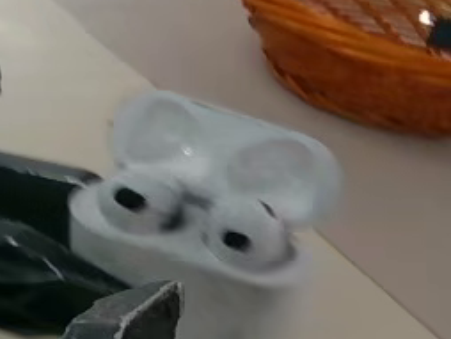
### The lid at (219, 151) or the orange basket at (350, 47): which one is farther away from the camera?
The orange basket

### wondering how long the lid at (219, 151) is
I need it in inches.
2.1in

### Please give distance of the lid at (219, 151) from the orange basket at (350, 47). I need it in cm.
29.5cm

